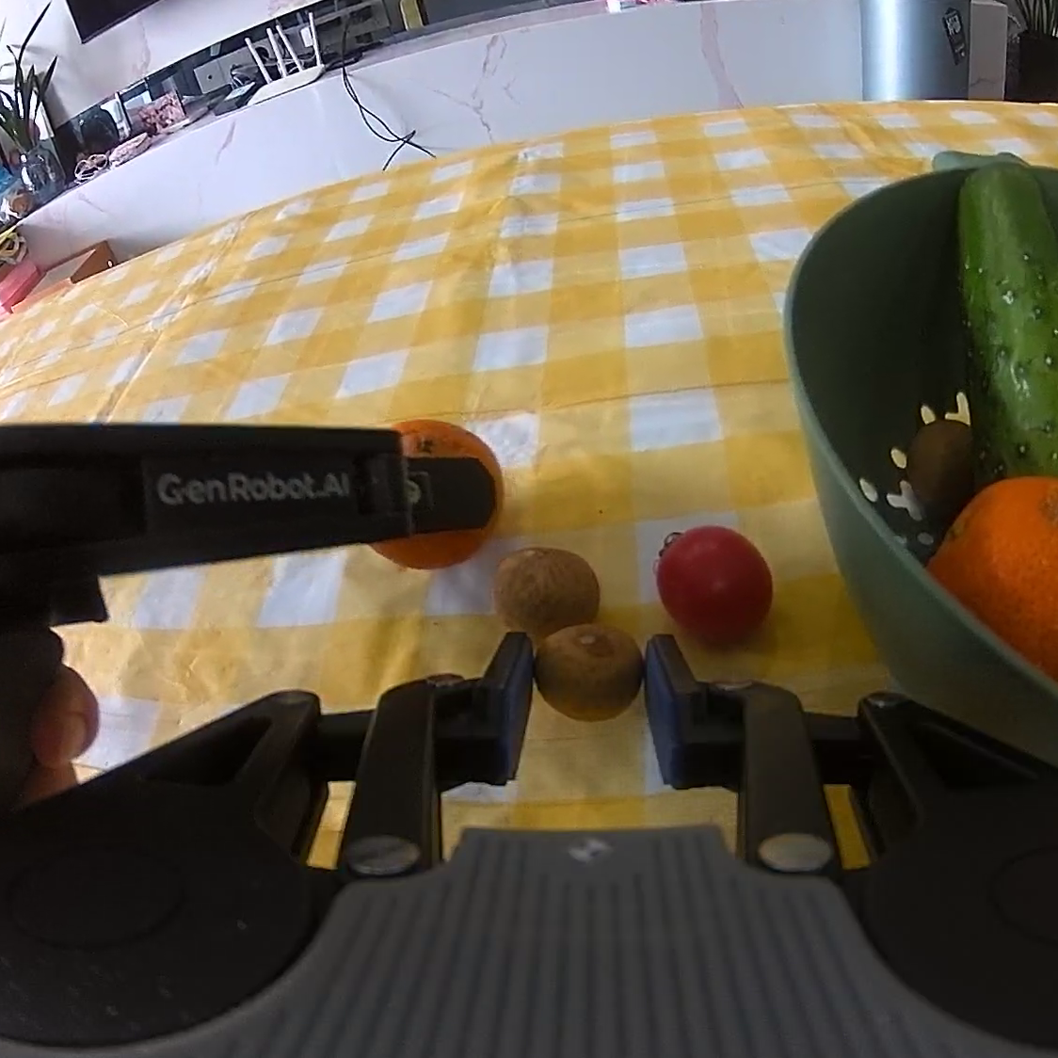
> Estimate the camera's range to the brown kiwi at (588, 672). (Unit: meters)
0.13 meters
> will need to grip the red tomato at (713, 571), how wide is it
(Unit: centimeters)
3 centimeters
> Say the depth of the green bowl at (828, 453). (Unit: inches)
4 inches
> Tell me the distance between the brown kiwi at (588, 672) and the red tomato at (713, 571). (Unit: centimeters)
5 centimeters
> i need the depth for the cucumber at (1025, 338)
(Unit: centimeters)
14 centimeters
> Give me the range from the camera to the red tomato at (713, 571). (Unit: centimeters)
17 centimeters
